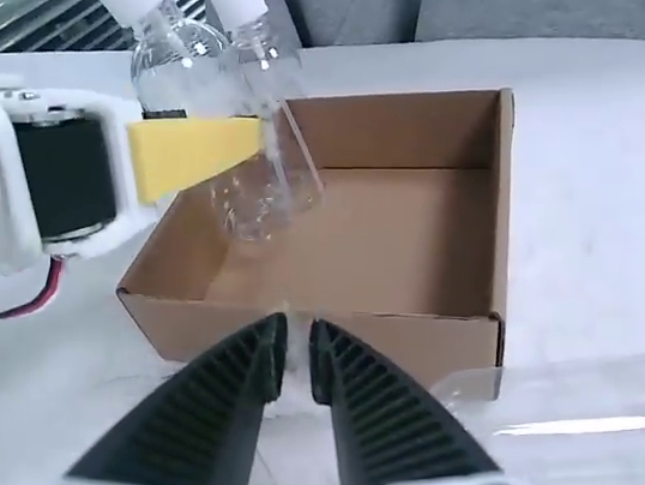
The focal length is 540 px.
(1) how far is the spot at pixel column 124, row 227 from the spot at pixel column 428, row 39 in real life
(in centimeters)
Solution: 40.0
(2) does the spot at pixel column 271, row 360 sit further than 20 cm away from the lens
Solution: no
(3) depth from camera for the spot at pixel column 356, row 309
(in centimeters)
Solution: 28.0
